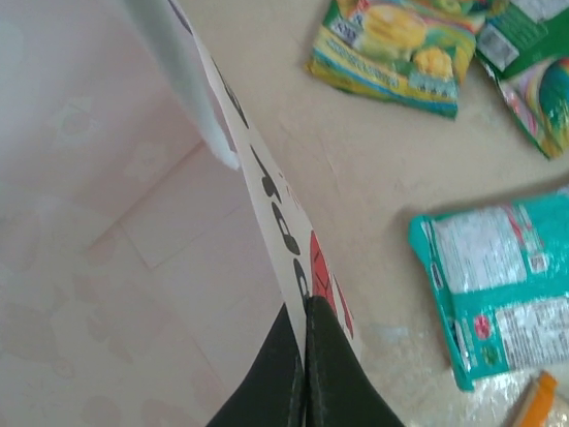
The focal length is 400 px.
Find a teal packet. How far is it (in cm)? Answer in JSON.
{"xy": [533, 276], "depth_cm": 29.5}
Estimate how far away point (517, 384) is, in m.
0.32
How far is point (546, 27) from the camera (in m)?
0.30
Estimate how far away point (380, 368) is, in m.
0.34
